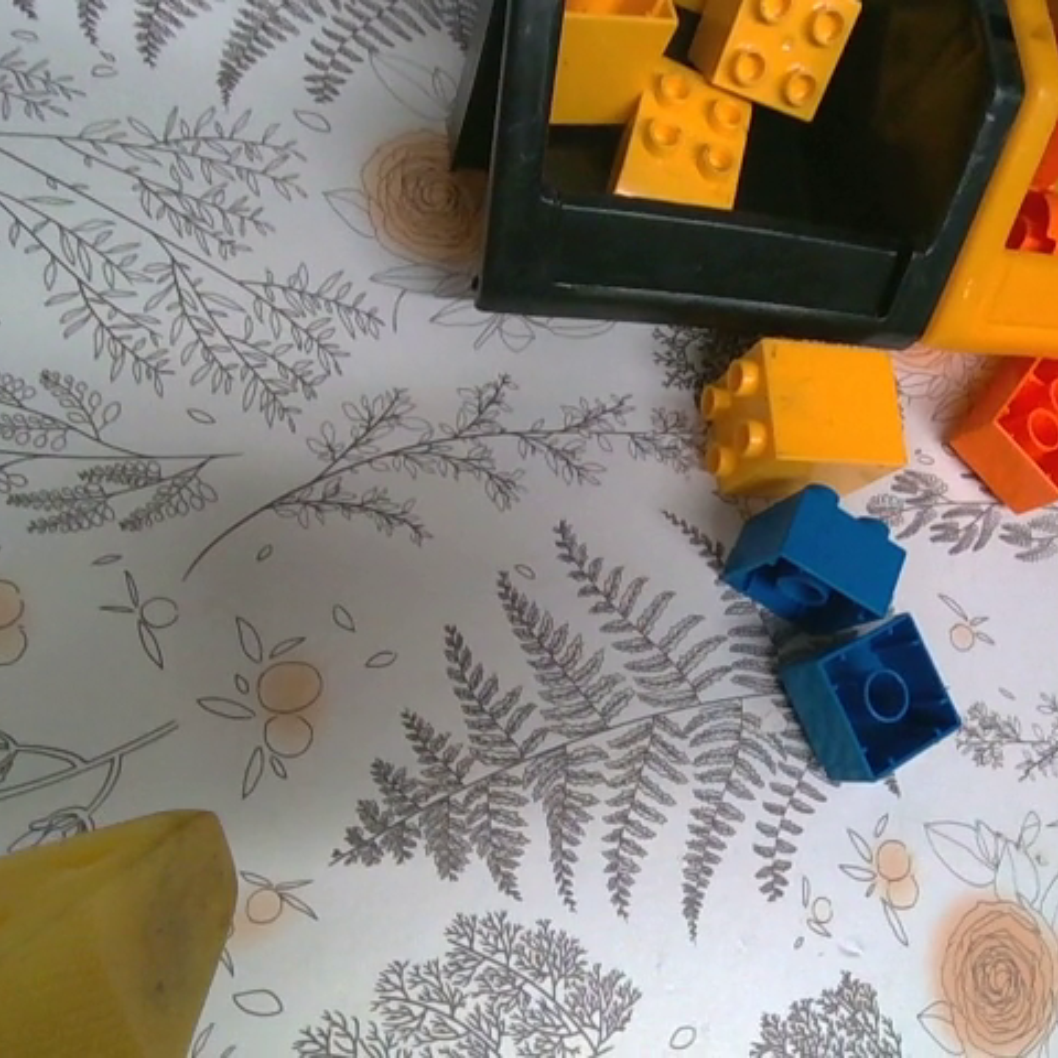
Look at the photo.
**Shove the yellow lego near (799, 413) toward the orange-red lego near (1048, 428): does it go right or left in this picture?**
right

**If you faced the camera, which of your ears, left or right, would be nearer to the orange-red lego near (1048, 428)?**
left

